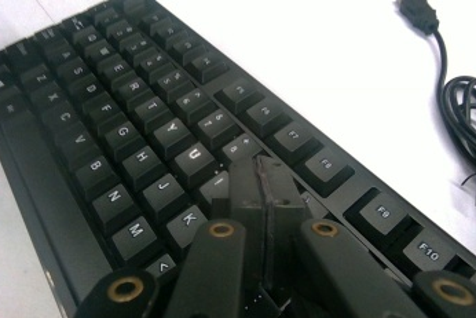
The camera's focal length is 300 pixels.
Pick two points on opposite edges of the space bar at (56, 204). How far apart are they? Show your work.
Real size ≈ 1.6 cm
Endpoints: (38, 213), (72, 198)
Apparent size = √((72 - 38)² + (213 - 198)²) = 37 px
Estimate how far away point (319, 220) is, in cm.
7.3
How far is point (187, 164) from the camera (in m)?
0.129
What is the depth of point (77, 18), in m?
0.194
